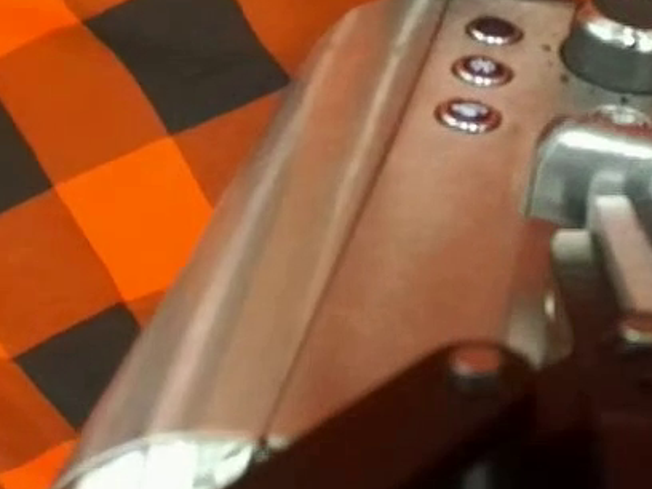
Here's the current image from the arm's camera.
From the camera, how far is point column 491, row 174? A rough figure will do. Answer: I'd say 22 centimetres.
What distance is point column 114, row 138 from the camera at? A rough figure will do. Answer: Its depth is about 35 centimetres.
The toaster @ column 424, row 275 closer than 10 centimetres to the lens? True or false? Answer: False.
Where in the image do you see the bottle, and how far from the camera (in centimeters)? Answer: The camera can't see the bottle from here.
